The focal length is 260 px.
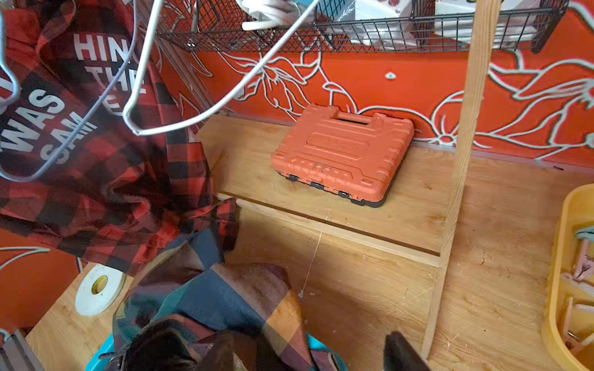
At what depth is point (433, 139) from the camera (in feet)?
1.862

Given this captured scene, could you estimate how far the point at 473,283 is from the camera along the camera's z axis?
383 mm

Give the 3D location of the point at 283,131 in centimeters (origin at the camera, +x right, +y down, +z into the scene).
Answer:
(-3.5, -13.9, 74.4)

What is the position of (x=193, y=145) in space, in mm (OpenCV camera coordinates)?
(-222, -80, 594)

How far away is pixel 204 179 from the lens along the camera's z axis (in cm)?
62.7

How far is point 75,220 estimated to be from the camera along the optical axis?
17.39 inches

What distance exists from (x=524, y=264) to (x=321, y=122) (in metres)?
0.450

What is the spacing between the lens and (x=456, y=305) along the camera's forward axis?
37.4cm

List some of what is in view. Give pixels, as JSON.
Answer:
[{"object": "yellow tray", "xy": [566, 233]}]

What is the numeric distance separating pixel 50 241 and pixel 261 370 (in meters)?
0.415

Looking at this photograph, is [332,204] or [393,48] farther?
[332,204]

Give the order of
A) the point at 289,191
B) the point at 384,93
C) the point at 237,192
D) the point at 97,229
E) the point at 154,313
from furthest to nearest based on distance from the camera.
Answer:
1. the point at 237,192
2. the point at 289,191
3. the point at 384,93
4. the point at 97,229
5. the point at 154,313

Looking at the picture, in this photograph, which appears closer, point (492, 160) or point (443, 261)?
point (443, 261)

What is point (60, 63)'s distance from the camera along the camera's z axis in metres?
0.428

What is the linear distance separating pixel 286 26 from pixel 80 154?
419mm

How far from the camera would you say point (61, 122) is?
449 mm

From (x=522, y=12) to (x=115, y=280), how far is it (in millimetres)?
799

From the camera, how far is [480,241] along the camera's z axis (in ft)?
1.356
